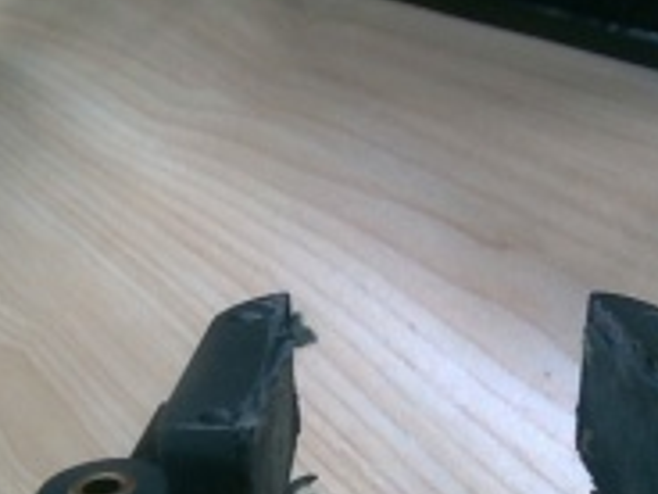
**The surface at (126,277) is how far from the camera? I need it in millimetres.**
276 mm

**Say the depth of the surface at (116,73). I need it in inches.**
13.9 in

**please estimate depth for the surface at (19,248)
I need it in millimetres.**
312 mm

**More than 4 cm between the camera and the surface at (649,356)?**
yes

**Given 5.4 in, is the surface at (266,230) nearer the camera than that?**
no

